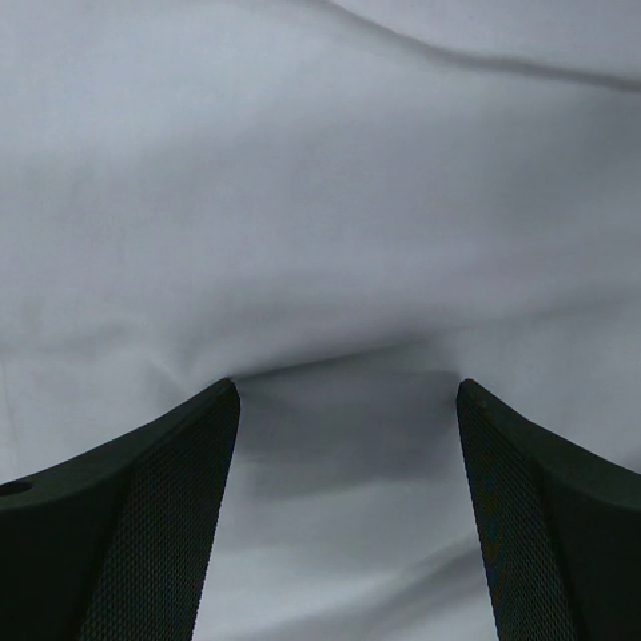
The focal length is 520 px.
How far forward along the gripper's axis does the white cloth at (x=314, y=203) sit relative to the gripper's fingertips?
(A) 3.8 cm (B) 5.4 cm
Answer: A
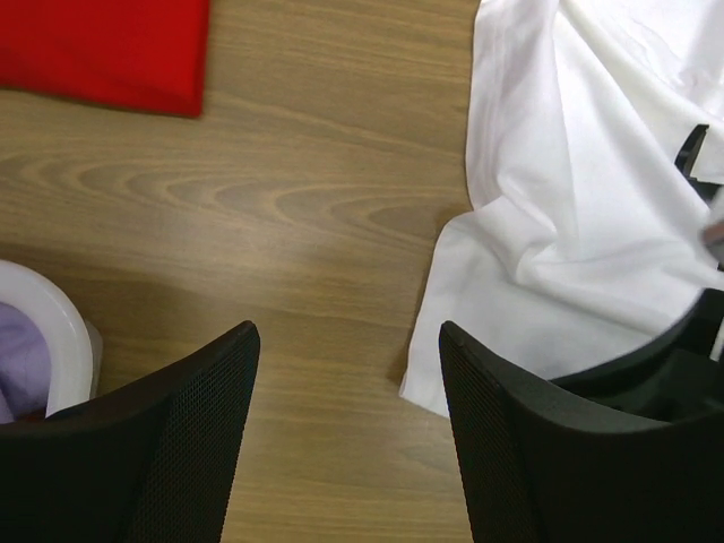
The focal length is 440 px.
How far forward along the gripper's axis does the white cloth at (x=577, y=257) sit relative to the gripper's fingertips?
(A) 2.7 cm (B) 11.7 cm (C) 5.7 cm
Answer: B
